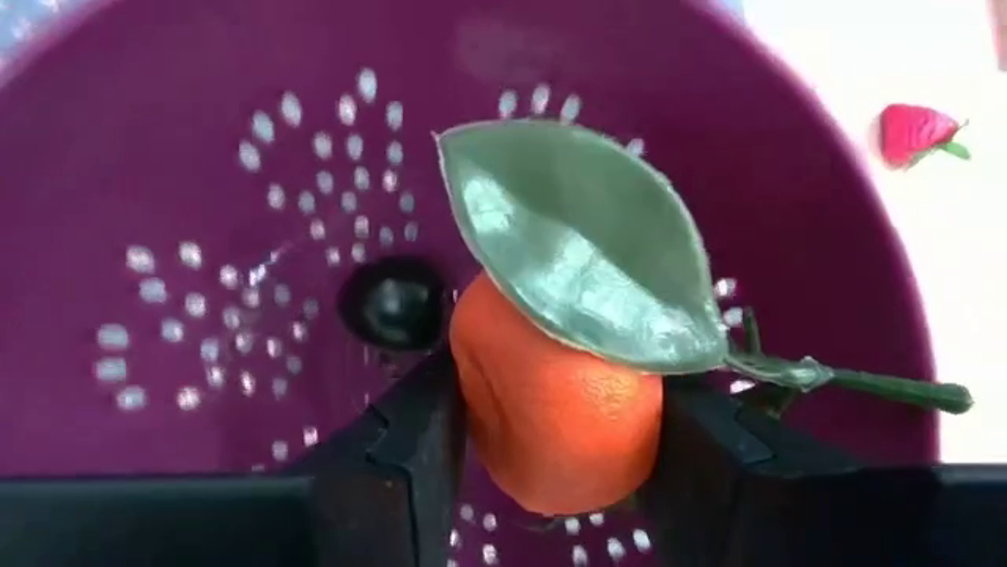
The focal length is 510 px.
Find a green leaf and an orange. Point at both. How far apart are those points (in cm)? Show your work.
Green leaf: at (571, 214), depth ≈ 7.5 cm
Orange: at (564, 408), depth ≈ 7.8 cm
Gap in the image plane ≈ 2.9 cm
Depth gap = 7.8 - 7.5 = 0.3 cm
Distance = √(gap in the image plane² + depth gap²) = √(2.9² + 0.3²) = 2.9 cm
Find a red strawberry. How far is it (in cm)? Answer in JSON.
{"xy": [918, 128], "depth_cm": 26.6}
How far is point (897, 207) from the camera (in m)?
0.288
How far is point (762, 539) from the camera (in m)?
0.056
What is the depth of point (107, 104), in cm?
9.0
